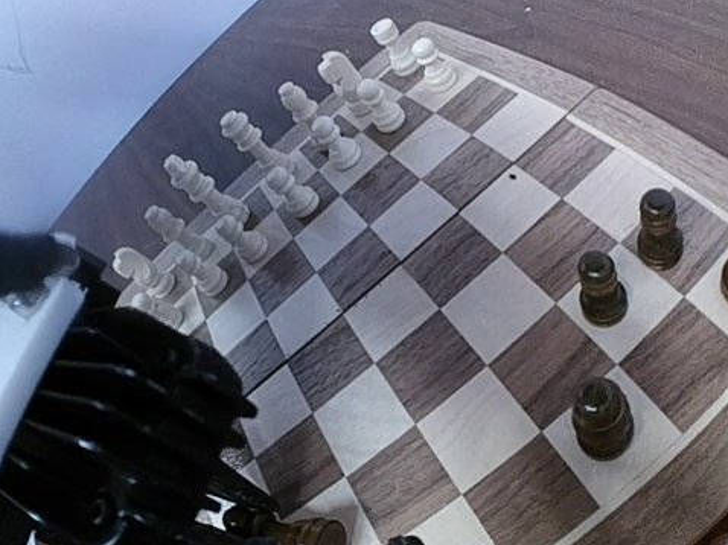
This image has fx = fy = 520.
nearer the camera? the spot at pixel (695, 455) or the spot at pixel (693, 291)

The spot at pixel (695, 455)

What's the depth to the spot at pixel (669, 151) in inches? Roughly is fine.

About 6 inches

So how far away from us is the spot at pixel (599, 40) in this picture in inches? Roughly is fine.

About 10 inches

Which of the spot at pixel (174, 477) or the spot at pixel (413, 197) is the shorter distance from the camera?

The spot at pixel (174, 477)

